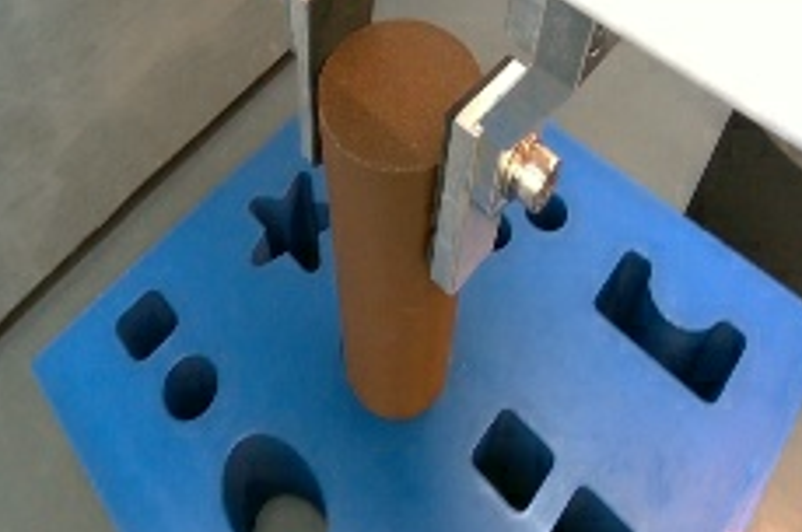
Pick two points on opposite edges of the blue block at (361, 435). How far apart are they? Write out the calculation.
Real span ≈ 26.2 cm
Endpoints: (71, 435), (786, 435)
Span in the image = 786 - 71 = 715 px
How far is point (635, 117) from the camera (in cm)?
33.4
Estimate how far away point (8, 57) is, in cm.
29.2
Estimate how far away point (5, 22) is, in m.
0.291
